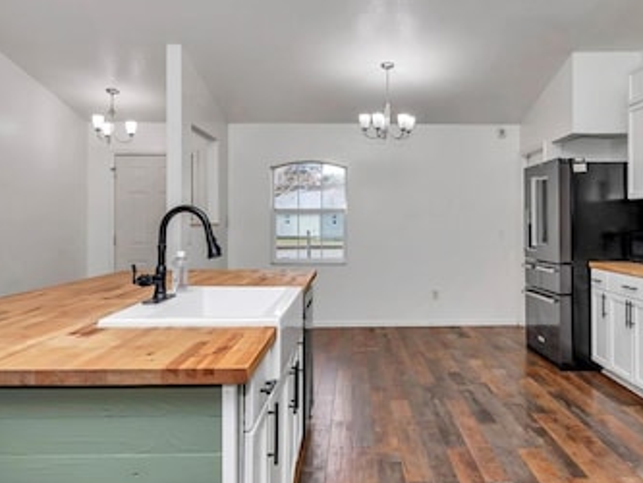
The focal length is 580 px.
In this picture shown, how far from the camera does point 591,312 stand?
15.0ft

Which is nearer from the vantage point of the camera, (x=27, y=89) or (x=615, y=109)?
(x=615, y=109)

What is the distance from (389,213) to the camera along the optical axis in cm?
680

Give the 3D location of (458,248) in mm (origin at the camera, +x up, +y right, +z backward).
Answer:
(-71, 1627, -6770)

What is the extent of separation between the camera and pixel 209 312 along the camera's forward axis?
2.44 m

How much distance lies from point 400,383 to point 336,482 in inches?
68.5

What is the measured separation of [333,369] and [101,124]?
305 centimetres

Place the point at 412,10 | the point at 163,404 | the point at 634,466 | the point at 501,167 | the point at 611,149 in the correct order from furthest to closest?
the point at 501,167 > the point at 611,149 > the point at 412,10 > the point at 634,466 > the point at 163,404

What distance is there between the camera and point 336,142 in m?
6.81

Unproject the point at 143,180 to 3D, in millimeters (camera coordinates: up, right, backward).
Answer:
(752, -2123, -7233)

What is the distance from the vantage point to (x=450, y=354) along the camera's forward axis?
17.5 feet

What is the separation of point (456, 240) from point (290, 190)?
2.05 m

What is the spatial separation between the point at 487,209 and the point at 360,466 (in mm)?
4435

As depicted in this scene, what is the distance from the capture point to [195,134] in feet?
18.4

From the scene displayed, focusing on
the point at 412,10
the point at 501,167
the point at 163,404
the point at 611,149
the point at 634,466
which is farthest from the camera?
the point at 501,167

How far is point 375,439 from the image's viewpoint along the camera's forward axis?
10.8ft

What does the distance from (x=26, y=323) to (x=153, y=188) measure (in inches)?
215

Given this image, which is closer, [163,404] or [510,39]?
[163,404]

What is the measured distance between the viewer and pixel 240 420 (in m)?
1.45

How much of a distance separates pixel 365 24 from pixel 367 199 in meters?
2.65

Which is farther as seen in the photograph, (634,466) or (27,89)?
(27,89)

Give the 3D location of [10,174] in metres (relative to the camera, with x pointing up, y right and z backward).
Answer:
(0.65, -2.92, -5.75)

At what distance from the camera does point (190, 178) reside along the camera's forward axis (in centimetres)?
518
